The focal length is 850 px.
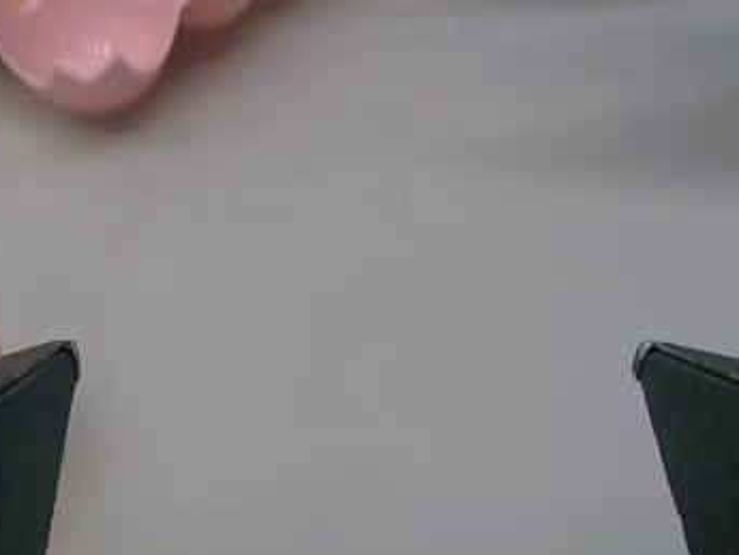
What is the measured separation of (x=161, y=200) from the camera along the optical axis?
208mm

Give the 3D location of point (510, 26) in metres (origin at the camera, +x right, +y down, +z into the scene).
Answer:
(0.044, -0.080, 0.280)

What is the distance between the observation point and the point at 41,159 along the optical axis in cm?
21.4

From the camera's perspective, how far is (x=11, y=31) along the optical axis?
0.716 feet

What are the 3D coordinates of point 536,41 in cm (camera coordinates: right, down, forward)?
(5.1, -7.3, 27.5)

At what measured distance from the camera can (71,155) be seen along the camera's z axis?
0.217 meters

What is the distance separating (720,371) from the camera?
0.092 metres

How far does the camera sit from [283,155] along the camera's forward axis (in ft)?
0.736

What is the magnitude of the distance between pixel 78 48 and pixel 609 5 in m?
0.173

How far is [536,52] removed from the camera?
27.0 centimetres

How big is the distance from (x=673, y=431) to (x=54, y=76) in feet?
0.558

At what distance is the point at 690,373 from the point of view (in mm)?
97

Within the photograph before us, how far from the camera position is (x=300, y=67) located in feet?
0.836

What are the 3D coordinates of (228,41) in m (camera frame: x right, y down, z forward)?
(-0.044, -0.072, 0.261)
